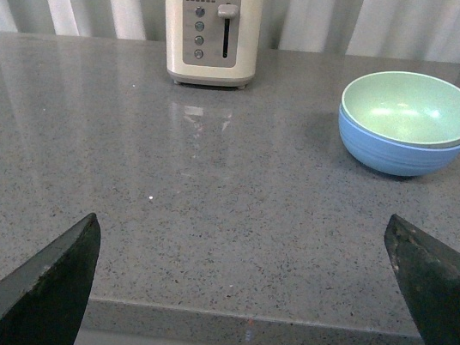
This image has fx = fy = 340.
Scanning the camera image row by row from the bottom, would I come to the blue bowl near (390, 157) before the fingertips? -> no
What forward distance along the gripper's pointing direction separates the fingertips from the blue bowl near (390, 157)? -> ~22.8 cm
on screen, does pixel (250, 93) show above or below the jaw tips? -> above
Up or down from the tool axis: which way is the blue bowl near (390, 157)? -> down
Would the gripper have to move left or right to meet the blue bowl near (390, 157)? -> right
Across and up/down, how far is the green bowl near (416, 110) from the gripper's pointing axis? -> right: 25.2 cm, then down: 9.5 cm
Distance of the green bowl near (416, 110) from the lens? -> ~42.3 cm
